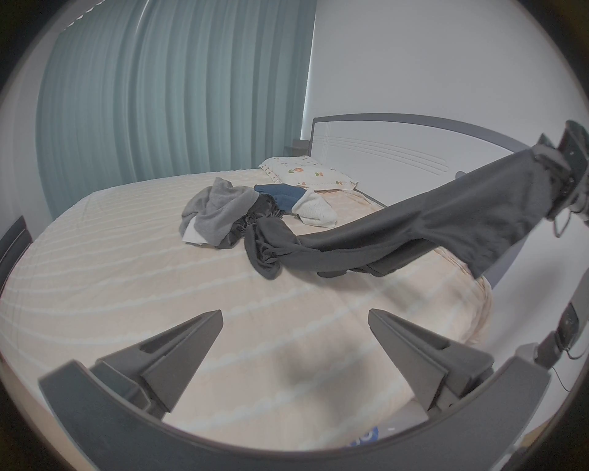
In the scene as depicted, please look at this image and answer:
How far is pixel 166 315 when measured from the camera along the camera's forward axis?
21.8cm

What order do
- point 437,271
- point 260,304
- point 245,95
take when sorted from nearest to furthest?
point 260,304 → point 437,271 → point 245,95

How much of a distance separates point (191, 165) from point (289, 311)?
1599 millimetres

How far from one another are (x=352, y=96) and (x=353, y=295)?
1088 mm

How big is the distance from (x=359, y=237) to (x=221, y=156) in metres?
1.556

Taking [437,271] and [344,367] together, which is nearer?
[344,367]

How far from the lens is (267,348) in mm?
205

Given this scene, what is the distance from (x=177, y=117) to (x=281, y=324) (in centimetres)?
171.2

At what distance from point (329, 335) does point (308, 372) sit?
68 millimetres

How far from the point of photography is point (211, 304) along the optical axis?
255 millimetres

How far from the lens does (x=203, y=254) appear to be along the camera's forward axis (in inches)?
14.21

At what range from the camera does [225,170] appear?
1.420 m

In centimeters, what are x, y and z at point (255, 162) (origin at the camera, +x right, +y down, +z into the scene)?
(-39.3, -74.7, 152.7)

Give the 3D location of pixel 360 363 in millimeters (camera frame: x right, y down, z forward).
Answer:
(101, 193, 187)

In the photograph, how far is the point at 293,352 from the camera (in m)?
0.204

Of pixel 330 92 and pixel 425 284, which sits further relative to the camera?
pixel 330 92

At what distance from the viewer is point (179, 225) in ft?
1.484

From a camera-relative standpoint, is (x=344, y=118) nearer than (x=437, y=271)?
No

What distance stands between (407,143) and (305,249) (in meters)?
0.646

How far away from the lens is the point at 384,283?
32.6cm

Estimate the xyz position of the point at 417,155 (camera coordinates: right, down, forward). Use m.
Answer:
(0.487, -0.313, 0.484)

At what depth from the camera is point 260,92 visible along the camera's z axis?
1140 millimetres

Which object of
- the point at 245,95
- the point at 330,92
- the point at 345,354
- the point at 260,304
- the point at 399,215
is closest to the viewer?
the point at 399,215
